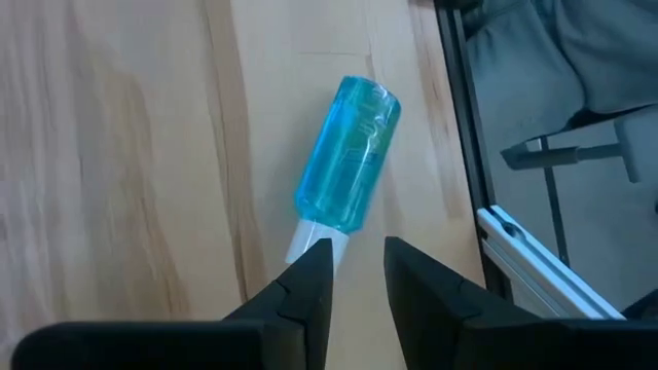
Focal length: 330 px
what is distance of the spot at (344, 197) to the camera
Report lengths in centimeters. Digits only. 13.8
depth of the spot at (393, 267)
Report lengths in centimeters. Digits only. 9.1
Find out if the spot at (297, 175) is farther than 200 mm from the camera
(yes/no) No.
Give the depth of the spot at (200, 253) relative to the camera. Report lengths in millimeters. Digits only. 130
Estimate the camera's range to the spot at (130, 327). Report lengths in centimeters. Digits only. 3.4
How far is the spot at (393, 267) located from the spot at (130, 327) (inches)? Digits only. 2.7
